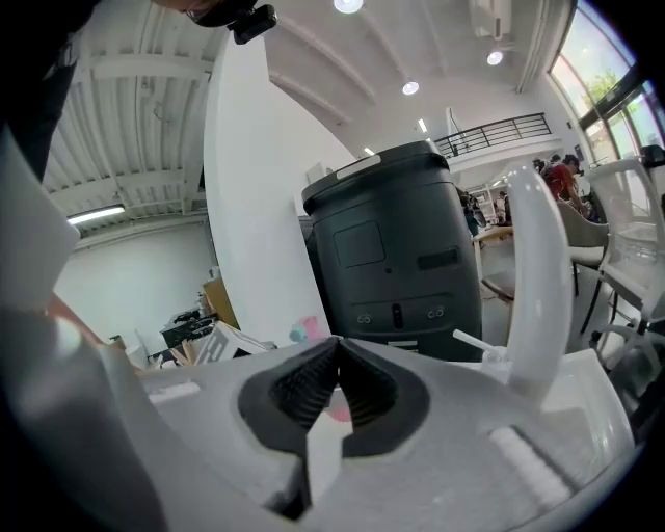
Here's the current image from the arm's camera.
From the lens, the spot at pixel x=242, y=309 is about 14.6 inches away.
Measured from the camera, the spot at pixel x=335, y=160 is 90.8 inches away.
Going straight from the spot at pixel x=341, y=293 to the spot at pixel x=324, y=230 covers 9.1 inches.
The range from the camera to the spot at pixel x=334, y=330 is 23.9 inches.
